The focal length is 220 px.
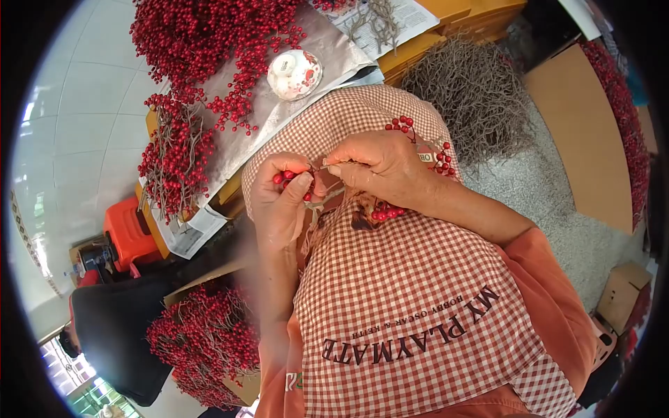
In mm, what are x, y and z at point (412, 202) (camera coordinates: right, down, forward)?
(75, -6, 208)

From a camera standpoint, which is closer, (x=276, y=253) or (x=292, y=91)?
(x=276, y=253)

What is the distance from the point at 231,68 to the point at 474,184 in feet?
3.115

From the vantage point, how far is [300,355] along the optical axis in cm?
19.4

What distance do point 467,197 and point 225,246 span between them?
132.0 centimetres

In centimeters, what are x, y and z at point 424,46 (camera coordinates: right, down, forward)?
(26.0, -49.3, 47.0)

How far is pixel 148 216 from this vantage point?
2.655 ft

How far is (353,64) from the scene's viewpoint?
34.3cm

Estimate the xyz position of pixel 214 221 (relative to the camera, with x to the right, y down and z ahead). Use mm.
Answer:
(-475, 49, 723)

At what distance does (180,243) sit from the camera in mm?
770

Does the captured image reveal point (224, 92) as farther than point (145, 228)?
No

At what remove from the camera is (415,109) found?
47.0cm

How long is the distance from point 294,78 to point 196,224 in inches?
26.76

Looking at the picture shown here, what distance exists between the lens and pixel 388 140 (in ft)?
0.602

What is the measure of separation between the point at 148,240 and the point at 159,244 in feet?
0.412

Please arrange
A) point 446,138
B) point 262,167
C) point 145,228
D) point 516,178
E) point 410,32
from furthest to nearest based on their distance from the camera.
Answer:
point 145,228 → point 516,178 → point 446,138 → point 410,32 → point 262,167

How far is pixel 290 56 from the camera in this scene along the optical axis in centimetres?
31.9

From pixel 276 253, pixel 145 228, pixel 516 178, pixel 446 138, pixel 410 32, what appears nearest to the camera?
pixel 276 253

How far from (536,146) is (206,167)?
1314mm

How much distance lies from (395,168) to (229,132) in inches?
16.64

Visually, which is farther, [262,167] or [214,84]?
[214,84]

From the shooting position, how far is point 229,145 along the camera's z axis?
0.440 m

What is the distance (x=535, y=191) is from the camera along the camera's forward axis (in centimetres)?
69.4
